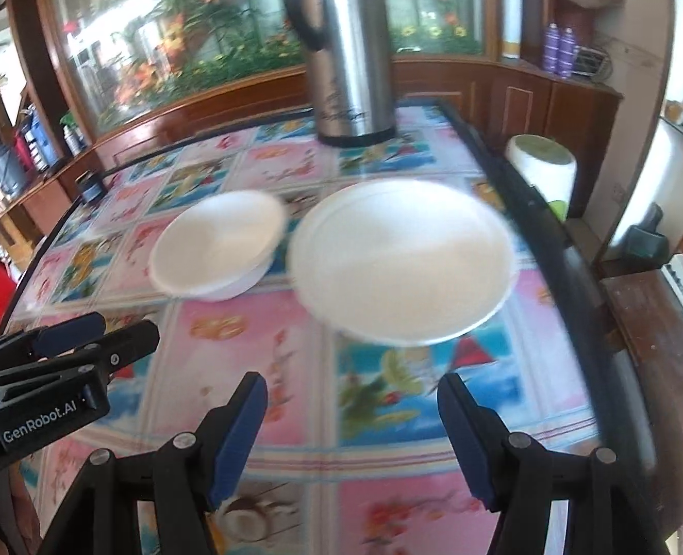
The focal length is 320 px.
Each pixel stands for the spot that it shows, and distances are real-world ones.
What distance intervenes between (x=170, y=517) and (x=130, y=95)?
60.73 inches

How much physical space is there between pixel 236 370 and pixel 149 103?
1.367 metres

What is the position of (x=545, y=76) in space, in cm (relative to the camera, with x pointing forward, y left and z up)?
(83.3, -75.1, 77.3)

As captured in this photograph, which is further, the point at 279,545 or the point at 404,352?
the point at 404,352

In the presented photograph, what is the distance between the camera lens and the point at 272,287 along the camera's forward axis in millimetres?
266

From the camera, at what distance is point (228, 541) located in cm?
13.5

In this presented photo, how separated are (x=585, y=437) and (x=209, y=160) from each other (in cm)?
58.9

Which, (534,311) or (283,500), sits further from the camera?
(534,311)

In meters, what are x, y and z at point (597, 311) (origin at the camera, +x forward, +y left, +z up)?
(0.199, -0.211, -0.025)

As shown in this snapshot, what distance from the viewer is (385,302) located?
0.240 m

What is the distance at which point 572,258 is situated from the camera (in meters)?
0.241

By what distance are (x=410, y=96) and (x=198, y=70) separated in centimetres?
86.1

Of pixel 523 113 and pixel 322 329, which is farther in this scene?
pixel 523 113

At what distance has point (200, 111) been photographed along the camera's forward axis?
106.0 centimetres

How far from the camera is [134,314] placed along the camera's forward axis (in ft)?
0.887

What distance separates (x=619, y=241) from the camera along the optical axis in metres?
0.877

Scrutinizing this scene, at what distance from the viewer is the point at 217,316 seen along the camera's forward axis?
0.832ft
